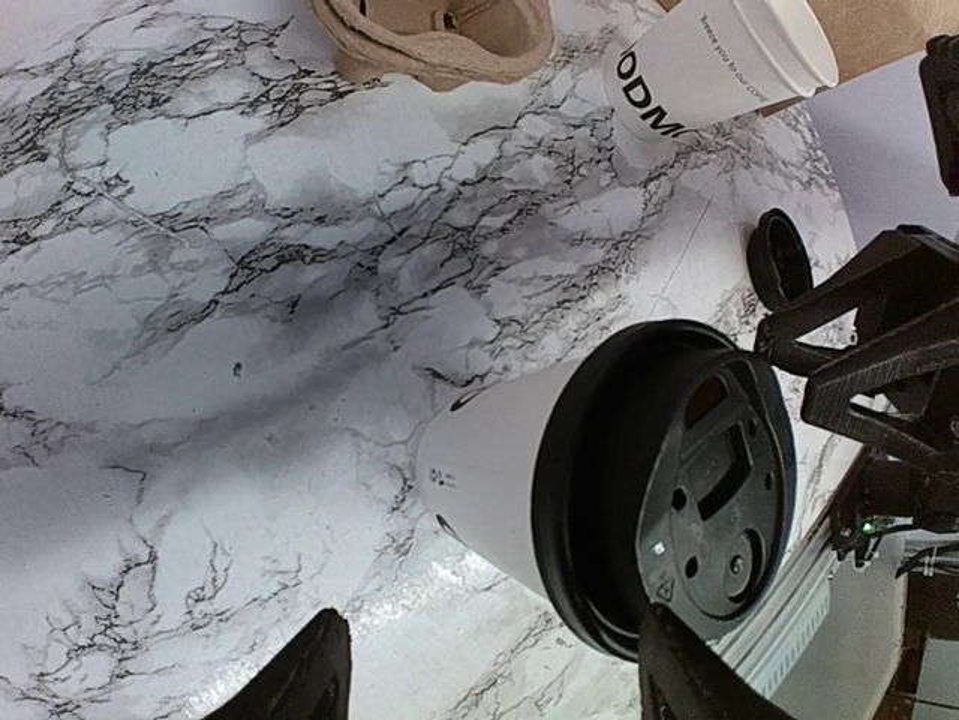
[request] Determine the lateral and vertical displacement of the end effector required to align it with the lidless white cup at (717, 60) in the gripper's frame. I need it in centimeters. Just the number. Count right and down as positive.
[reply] [11.5, -14.4]
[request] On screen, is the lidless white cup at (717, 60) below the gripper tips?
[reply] no
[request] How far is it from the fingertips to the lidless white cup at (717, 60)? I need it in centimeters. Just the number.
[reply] 26.7
